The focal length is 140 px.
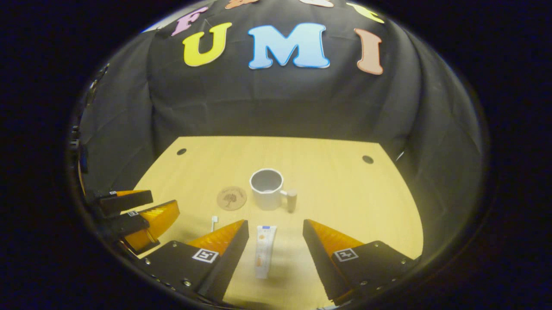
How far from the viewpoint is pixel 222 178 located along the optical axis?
1.413 feet

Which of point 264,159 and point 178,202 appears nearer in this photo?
point 178,202

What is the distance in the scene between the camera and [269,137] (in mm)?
624

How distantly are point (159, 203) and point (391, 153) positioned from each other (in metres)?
1.093

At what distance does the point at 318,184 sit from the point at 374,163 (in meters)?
0.275

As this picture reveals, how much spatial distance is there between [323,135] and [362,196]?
0.389 meters

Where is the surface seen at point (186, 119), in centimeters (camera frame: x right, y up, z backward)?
(-52.5, 34.3, -70.9)

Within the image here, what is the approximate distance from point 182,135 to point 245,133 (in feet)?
1.534

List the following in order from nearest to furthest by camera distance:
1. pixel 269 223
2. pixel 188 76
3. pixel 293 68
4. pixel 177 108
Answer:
pixel 269 223 < pixel 293 68 < pixel 188 76 < pixel 177 108

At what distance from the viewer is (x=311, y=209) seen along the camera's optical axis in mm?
344

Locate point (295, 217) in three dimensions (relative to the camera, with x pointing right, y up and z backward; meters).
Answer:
(0.057, -0.137, -0.329)

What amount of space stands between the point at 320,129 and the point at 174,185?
0.658 meters

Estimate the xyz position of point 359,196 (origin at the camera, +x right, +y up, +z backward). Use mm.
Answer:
(260, -94, -357)

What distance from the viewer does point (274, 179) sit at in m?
0.335

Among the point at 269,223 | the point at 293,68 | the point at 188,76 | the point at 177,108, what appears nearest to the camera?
the point at 269,223

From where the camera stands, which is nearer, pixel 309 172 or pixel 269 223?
pixel 269 223

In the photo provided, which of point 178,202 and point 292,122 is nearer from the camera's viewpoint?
point 178,202

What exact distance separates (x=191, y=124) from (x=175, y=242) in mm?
865

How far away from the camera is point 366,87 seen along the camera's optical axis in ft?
1.349

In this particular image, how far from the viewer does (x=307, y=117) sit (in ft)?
1.908

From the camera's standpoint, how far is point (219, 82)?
1.709 ft

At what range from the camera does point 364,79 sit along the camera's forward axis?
38.5cm

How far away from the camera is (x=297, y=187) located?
404 millimetres
